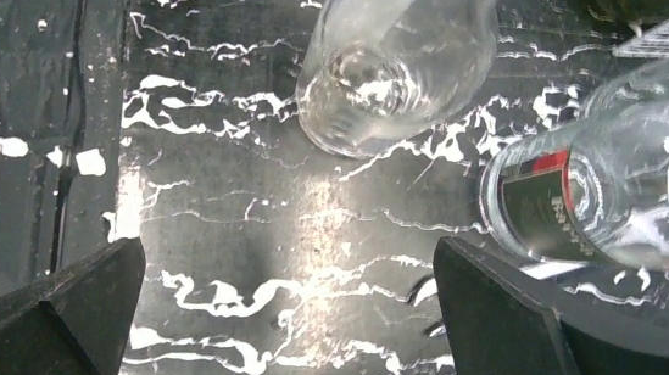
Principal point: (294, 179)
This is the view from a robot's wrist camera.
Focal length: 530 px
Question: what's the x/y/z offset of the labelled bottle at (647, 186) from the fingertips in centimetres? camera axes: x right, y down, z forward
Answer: (17.1, -1.6, 10.2)

